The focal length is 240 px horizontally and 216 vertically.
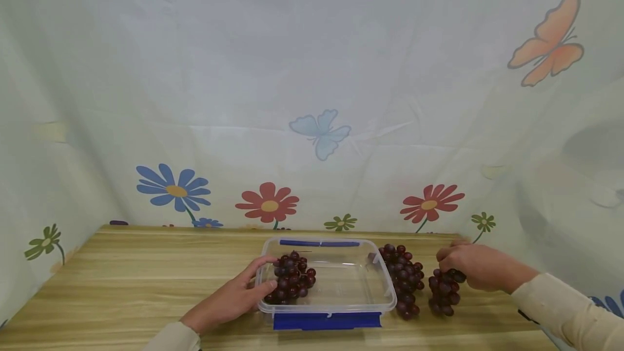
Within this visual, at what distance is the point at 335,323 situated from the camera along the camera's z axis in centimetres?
40.9

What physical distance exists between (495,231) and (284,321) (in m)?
0.601

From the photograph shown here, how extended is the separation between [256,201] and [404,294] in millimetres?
394

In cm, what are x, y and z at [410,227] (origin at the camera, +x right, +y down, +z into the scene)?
(27.9, 16.8, 71.8)

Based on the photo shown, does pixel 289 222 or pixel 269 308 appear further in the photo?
pixel 289 222

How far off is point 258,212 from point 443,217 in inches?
20.84

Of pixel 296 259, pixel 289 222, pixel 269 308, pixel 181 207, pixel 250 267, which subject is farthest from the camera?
pixel 289 222

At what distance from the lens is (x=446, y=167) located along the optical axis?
569 millimetres

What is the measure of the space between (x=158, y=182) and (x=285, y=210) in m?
0.290

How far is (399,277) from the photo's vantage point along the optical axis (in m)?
0.523

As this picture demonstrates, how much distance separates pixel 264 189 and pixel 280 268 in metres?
0.192

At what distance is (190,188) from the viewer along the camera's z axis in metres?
0.524

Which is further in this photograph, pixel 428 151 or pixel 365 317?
pixel 428 151

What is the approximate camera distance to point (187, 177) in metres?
0.503

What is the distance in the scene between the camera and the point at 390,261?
57.1 centimetres

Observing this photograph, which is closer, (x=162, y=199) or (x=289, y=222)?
(x=162, y=199)

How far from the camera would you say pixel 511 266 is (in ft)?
1.226

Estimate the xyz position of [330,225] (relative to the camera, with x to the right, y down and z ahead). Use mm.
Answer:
(37, 152, 678)

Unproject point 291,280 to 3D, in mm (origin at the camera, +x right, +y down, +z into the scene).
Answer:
(-51, 224, 466)

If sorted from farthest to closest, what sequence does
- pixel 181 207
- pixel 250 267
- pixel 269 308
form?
pixel 181 207, pixel 250 267, pixel 269 308

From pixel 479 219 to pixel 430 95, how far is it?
1.560ft

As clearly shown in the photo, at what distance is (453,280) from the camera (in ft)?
1.521

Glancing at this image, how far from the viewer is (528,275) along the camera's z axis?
357mm
